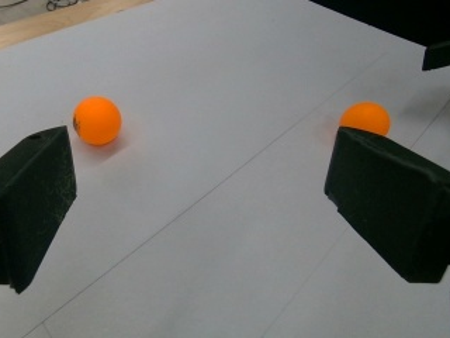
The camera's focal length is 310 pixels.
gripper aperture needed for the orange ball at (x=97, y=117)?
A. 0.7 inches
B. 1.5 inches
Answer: B.
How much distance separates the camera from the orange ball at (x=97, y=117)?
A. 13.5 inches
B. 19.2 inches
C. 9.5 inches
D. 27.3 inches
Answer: C.
